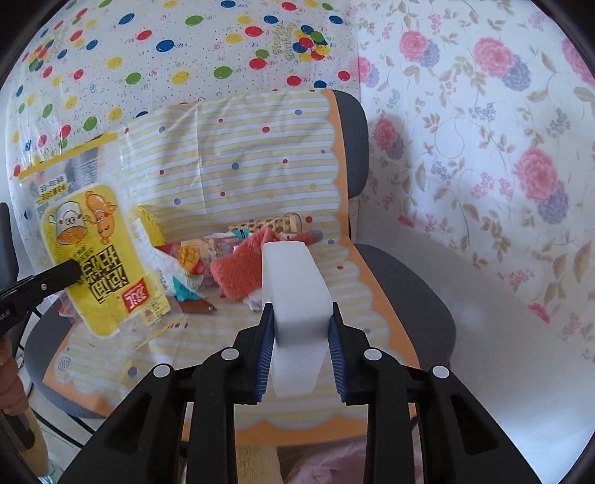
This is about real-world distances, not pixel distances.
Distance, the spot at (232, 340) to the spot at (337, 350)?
224 mm.
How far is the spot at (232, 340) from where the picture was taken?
274 mm.
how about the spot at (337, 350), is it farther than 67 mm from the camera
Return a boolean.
True
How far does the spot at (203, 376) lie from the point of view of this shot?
65 mm.
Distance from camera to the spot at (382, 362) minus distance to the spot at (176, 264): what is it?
-256 mm.
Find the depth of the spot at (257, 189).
448 mm.
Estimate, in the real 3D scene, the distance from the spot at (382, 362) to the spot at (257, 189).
427 mm.
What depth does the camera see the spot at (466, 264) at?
485 mm.
